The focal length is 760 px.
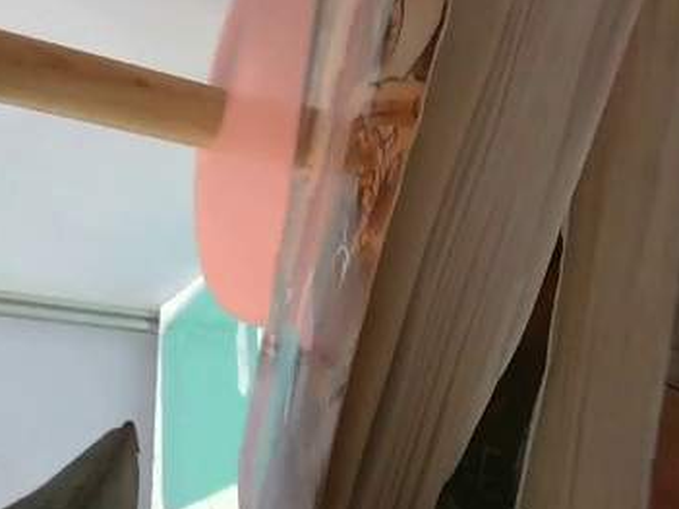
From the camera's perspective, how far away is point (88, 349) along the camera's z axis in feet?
3.435

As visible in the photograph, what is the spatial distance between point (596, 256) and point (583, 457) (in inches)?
1.27

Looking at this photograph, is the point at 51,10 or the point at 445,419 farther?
the point at 51,10

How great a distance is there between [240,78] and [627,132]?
242 millimetres

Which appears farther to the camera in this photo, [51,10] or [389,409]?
[51,10]

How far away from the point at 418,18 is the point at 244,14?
25.9cm

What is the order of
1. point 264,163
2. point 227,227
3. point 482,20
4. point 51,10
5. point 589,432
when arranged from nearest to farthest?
point 482,20
point 589,432
point 264,163
point 227,227
point 51,10

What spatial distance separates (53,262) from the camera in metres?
0.883

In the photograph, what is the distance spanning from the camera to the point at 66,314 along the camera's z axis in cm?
102.9

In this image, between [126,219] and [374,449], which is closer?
[374,449]

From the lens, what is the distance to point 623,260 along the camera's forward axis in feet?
0.410

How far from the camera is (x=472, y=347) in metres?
0.105

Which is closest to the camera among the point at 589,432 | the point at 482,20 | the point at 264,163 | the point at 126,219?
the point at 482,20

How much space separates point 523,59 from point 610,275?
0.041 metres

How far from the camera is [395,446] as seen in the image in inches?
4.10

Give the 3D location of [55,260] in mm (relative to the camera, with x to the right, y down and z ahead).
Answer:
(-341, 6, 884)

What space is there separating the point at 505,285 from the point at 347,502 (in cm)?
3.7

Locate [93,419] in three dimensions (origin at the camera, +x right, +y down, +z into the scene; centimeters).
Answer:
(-34.6, 23.0, 102.1)

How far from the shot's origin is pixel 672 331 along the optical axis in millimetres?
128

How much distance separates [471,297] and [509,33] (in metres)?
0.034

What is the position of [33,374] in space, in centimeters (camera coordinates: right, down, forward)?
(-42.1, 16.4, 99.6)

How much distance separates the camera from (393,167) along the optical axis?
10.3 cm

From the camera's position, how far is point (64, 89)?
12.87 inches
